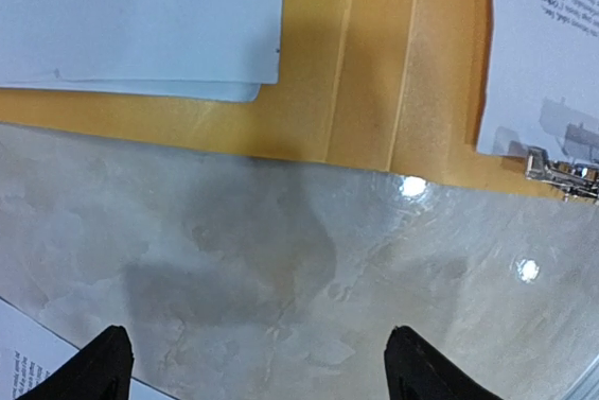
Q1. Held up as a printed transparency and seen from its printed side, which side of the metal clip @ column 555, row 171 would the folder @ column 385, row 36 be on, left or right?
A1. left

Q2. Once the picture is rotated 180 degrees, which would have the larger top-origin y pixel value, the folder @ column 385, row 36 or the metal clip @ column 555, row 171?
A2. the folder

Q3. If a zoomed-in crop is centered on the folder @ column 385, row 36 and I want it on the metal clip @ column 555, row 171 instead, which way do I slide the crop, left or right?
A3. right

